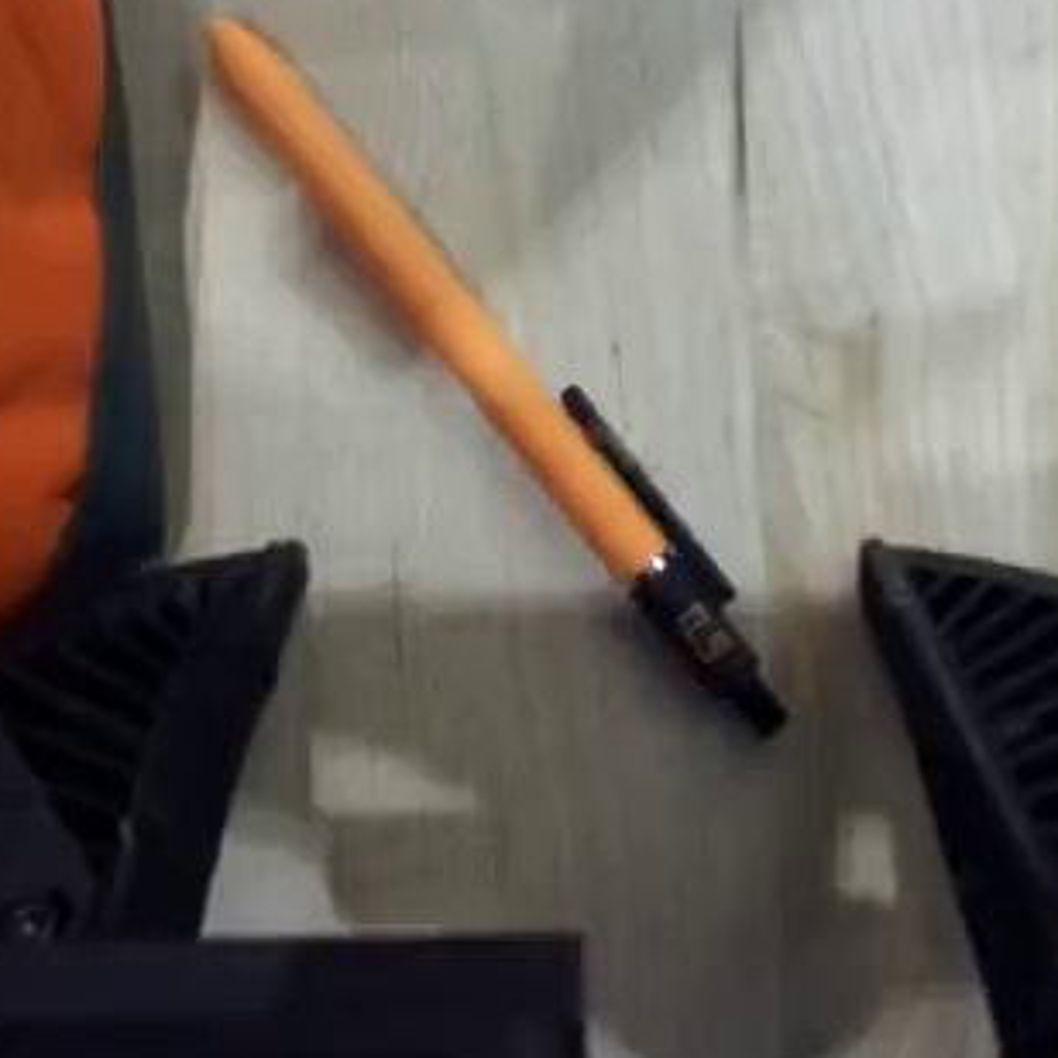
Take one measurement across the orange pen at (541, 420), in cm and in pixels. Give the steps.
Actual size ≈ 14.6 cm
Opposite edges: (211, 31), (786, 710)
Apparent size = √((786 - 211)² + (710 - 31)²) = 890 px
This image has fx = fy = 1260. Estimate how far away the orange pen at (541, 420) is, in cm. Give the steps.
Distance = focal length · actual size / apparent size = 1260 · 14.6 / 890 = 20.7 cm
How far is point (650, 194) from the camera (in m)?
0.211
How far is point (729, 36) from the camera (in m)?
0.212
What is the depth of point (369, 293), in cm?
21.1
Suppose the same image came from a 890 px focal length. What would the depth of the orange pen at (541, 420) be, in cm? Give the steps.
Distance = focal length · actual size / apparent size = 890 · 14.6 / 890 = 14.6 cm
